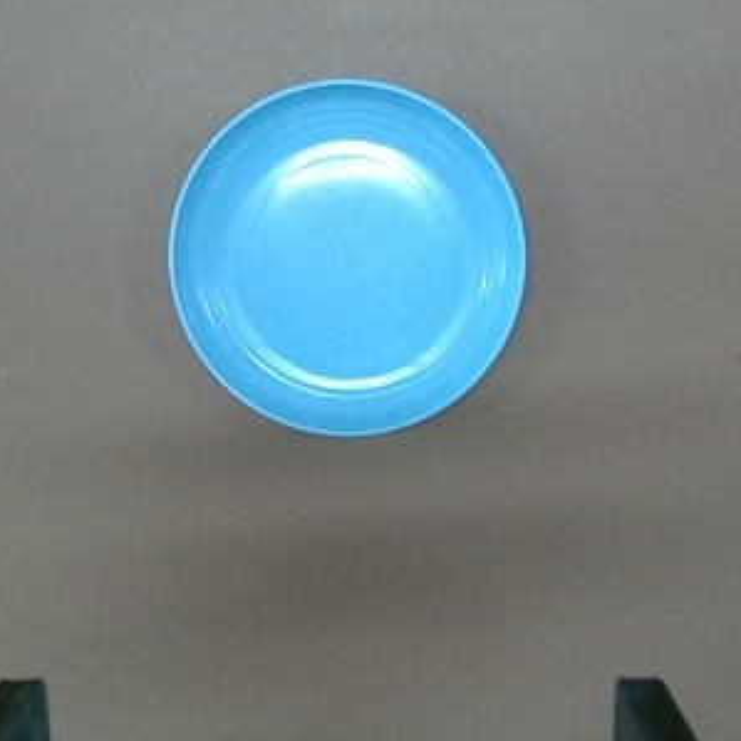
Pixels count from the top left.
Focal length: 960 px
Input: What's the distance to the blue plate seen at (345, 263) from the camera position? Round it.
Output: 0.55 metres
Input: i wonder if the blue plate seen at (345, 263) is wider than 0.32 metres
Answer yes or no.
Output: no
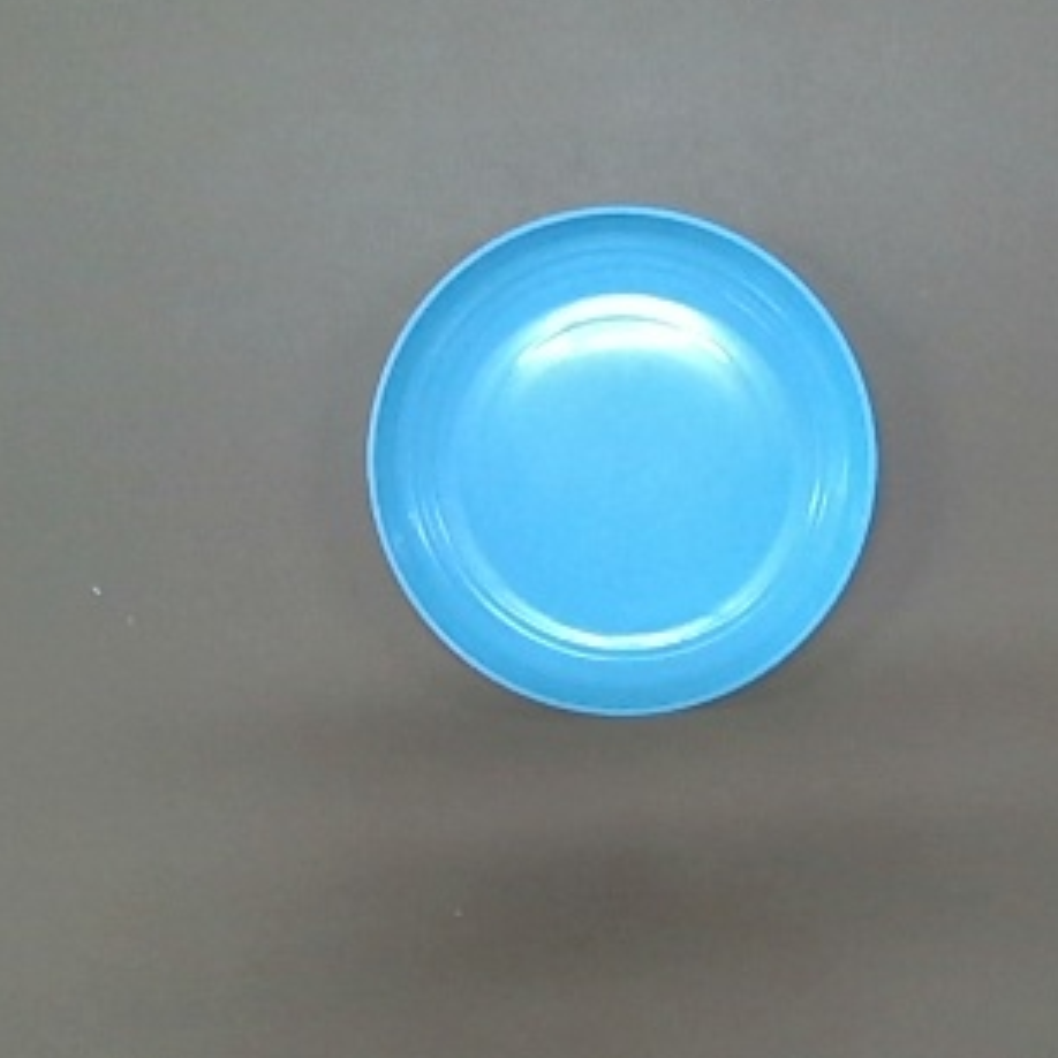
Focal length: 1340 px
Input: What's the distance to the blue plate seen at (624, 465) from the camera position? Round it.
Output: 0.54 metres
